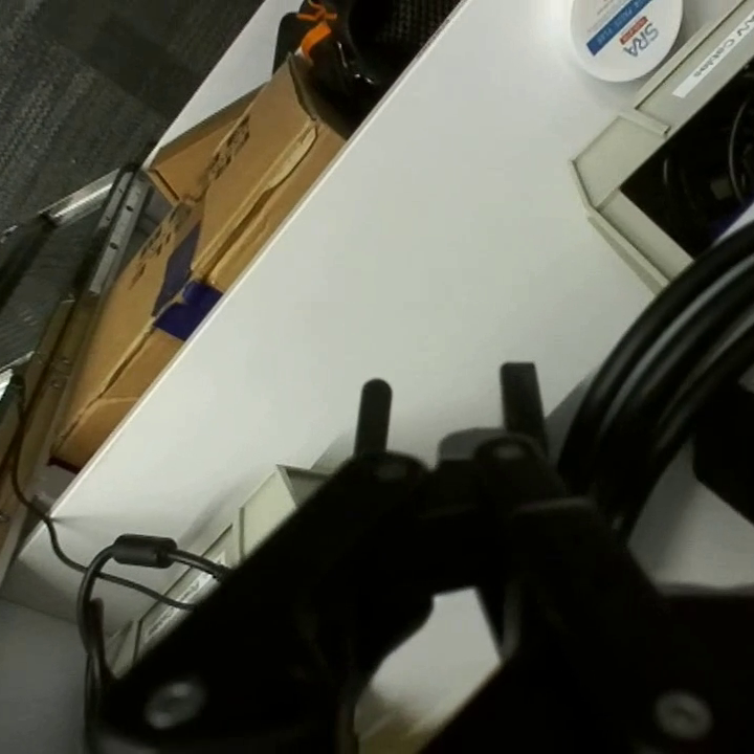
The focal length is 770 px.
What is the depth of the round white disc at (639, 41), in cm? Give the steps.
True span ~ 5.5 cm
Endpoints: (574, 41), (675, 41)
Span in pixels = 675 - 574 = 101 px
Depth = focal length * true span / span in pixels = 770 * 5.5 / 101 = 41.9 cm
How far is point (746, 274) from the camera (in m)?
0.137
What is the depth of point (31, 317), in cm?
77.5
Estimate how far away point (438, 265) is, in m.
0.465
